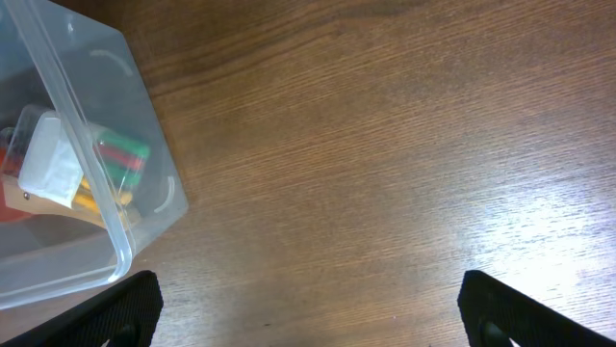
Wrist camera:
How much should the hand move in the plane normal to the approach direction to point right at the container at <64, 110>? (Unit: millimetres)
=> Move 134 mm left and 31 mm up.
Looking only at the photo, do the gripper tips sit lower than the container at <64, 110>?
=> Yes.
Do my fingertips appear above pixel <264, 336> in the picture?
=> Yes.
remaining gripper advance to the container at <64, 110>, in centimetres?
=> It's 9.8 cm.
